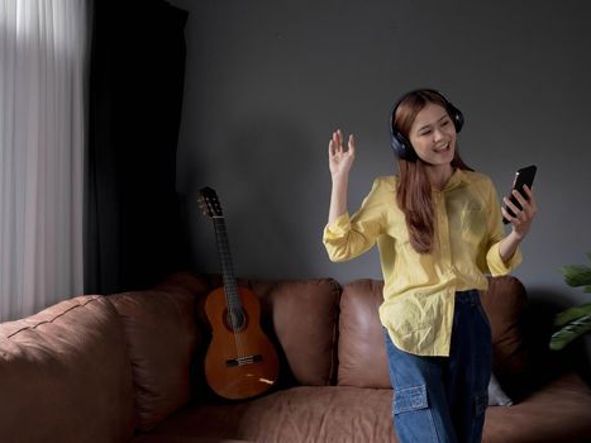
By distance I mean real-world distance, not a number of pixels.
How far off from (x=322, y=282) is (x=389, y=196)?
3.71ft

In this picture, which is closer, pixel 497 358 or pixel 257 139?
pixel 497 358

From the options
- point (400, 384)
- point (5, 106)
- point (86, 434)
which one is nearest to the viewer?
point (400, 384)

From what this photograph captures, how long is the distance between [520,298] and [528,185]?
110 centimetres

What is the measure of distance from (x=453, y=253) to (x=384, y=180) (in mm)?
262

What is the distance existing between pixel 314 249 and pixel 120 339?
1.09 metres

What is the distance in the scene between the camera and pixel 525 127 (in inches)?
96.5

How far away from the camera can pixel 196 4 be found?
2.83m

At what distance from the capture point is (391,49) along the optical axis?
2.59 meters

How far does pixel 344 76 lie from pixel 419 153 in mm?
1438

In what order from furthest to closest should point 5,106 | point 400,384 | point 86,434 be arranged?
point 5,106 > point 86,434 > point 400,384

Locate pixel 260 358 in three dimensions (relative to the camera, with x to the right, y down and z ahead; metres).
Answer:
(-0.14, 0.55, 2.21)

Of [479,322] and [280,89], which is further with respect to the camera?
[280,89]

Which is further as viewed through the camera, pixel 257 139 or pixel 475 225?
pixel 257 139

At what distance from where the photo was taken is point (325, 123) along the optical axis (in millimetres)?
2660

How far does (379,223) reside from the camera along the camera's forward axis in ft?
4.44

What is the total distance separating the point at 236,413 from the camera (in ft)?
6.59

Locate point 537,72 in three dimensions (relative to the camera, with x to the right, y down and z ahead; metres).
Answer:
(1.10, -0.67, 2.44)

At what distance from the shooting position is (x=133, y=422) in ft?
6.00

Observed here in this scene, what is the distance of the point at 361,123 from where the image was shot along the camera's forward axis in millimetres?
2621

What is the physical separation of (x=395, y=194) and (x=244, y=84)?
1.62 metres

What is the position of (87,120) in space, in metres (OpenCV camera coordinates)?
(-0.84, -0.41, 2.29)

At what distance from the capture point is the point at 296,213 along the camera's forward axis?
2699 millimetres
